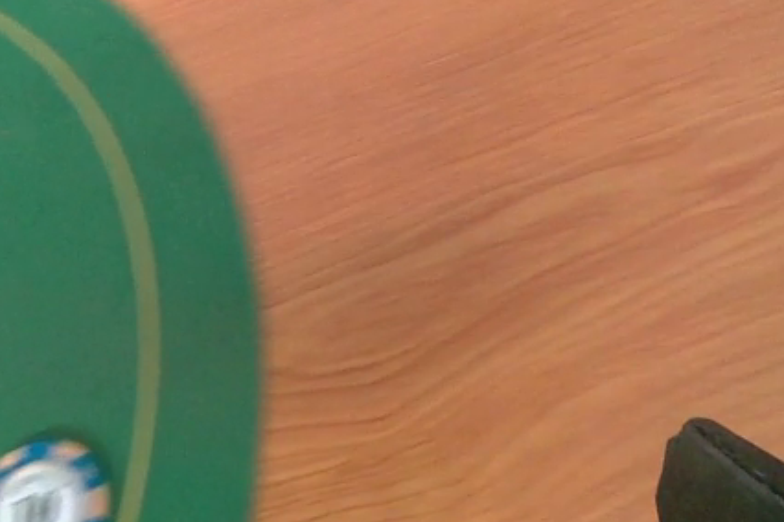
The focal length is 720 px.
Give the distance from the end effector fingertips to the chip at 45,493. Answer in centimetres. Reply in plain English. The distance from the fingertips to the chip at 45,493 is 14.9 centimetres.
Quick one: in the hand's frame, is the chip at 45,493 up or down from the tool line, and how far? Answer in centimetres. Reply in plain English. The gripper's vertical error to the chip at 45,493, expressed in its own frame, is 9.7 centimetres down.
